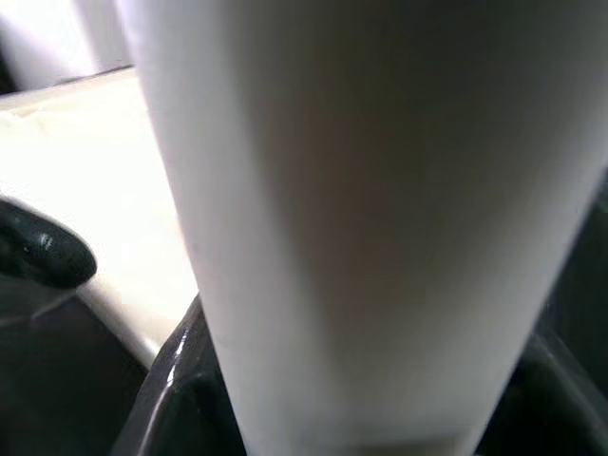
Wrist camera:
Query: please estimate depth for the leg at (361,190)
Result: About 0.045 metres.
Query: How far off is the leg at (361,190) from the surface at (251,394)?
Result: Close to 0.035 metres.
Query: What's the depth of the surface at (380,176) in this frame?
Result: Depth: 0.044 metres.
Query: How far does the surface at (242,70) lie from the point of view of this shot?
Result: 0.042 metres.
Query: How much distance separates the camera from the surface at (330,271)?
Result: 0.051 metres.
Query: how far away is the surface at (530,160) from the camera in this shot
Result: Close to 0.047 metres.
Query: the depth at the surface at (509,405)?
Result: It's about 0.060 metres away.
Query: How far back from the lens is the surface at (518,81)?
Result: Around 0.042 metres.
